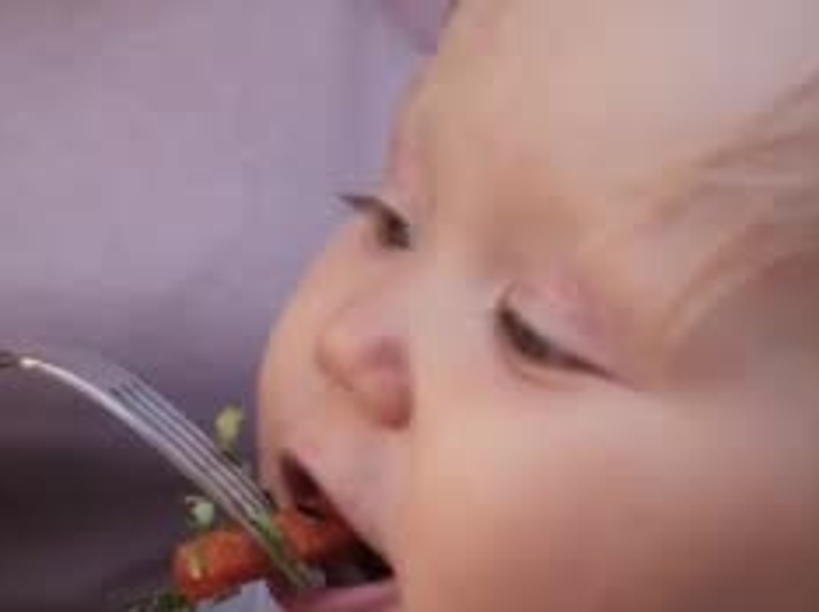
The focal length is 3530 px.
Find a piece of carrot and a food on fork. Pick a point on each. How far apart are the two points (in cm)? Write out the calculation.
Piece of carrot: at (246, 554), depth ≈ 56.1 cm
Food on fork: at (246, 554), depth ≈ 56.1 cm
Difference in the image plane ≈ 0.0 cm
Depth difference = 56.1 − 56.1 = 0.0 cm
Distance = √(difference in the image plane² + depth difference²) = √(0.0² + 0.0²) = 0.0 cm
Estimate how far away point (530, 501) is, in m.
0.54
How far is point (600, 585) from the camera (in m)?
0.55
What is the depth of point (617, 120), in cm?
52.9
